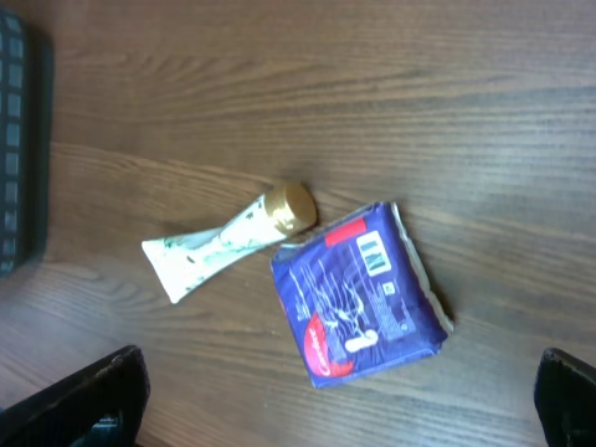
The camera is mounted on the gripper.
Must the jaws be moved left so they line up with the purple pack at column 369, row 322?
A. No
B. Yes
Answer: A
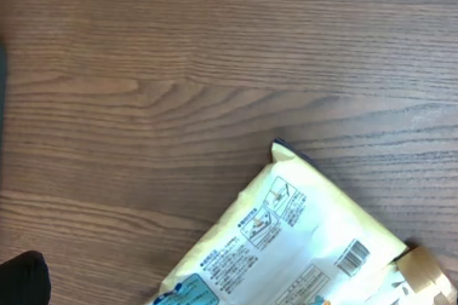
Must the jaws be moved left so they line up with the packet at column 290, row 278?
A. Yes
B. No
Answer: B
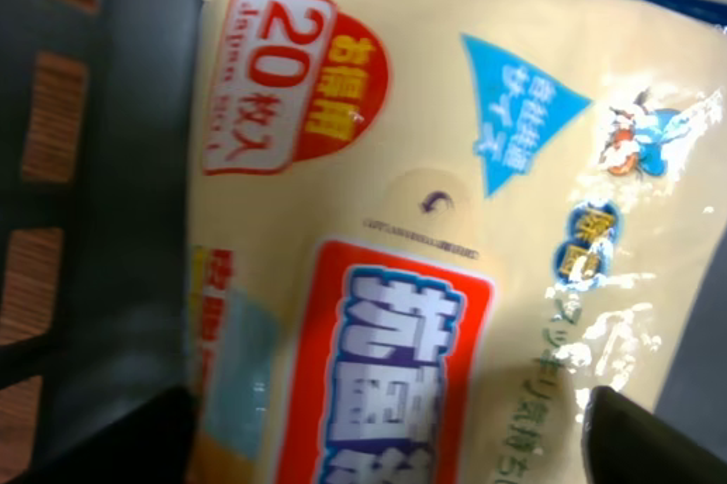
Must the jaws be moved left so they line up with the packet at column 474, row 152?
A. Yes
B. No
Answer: B
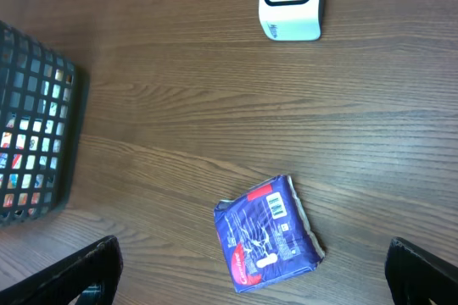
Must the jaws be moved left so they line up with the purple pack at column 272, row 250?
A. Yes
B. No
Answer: B
